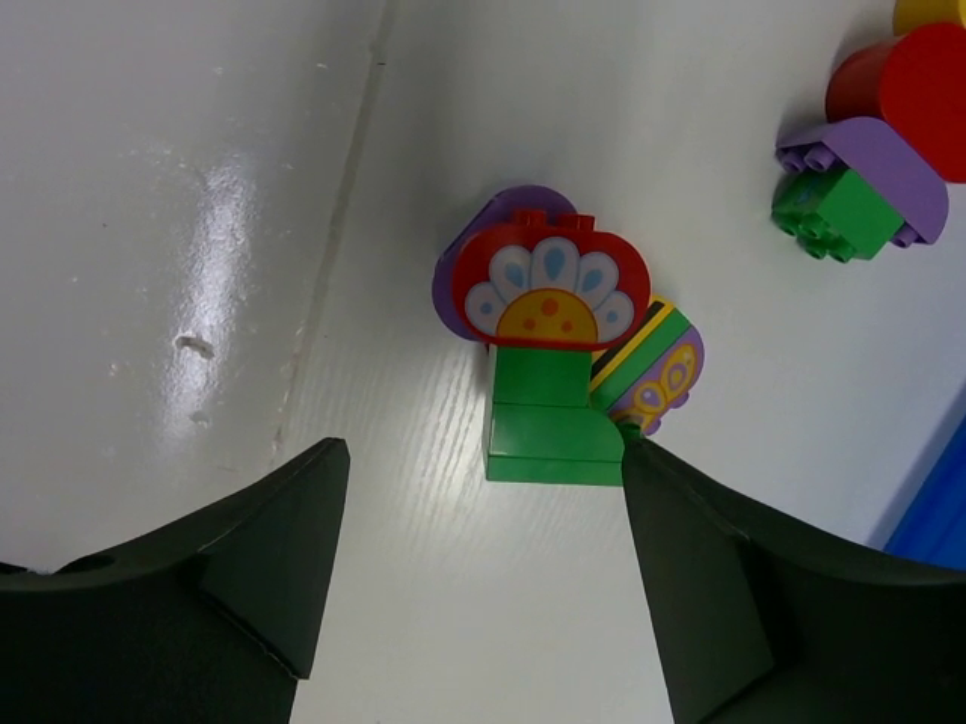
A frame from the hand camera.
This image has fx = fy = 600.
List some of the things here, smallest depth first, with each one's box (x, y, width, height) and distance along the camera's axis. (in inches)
- red flower toy block: [453, 211, 198, 140], 7.3 in
- green toy block: [491, 347, 101, 60], 7.6 in
- green toy block: [486, 403, 139, 83], 7.9 in
- red cylindrical toy block: [826, 24, 140, 159], 8.1 in
- purple toy block: [432, 186, 145, 155], 8.3 in
- purple toy block: [777, 118, 172, 129], 8.3 in
- green toy block: [773, 169, 131, 93], 8.6 in
- green toy block: [590, 308, 101, 102], 8.9 in
- purple toy block: [608, 327, 97, 109], 9.1 in

